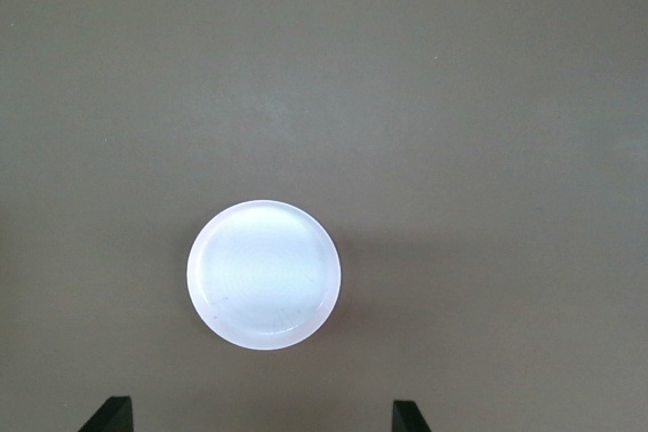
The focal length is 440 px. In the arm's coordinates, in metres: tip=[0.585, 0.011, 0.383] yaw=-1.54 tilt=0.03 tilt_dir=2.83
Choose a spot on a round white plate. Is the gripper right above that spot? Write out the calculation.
Round white plate: pixel (263, 273)
Going straight down, the gripper lands at: (286, 254)
Gap right in the picture ≈ -0.029 m
Gap up in the picture ≈ -0.024 m
Picture right, in the arm's axes = (cos(yaw), sin(yaw)) = (cos(-1.54), sin(-1.54)) = (0.031, -1.000)
Picture up, in the arm's axes = (-sin(yaw), cos(yaw)) = (1.000, 0.031)
Move = gap right × picture right + gap up × picture up = -0.029 × (0.031, -1.000) + (-0.024) × (1.000, 0.031) = (-0.025, 0.028) m
Goal = tip + move = (0.585, 0.011) + (-0.025, 0.028) = (0.560, 0.039) m
Length of the move = √((-0.025)² + 0.028²) = 0.038 m
Lined up (within 0.02 m)? 0.038 ≥ 0.02, so no
